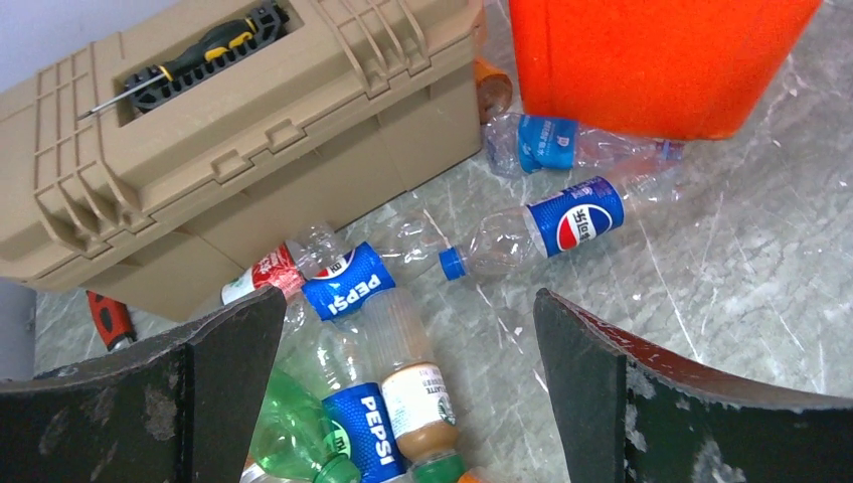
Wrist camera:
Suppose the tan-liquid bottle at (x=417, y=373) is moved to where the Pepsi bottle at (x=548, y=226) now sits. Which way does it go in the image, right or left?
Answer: right
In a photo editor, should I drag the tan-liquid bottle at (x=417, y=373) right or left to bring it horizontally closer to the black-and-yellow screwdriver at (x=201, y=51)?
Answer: left
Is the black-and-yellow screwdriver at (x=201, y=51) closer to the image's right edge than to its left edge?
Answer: no
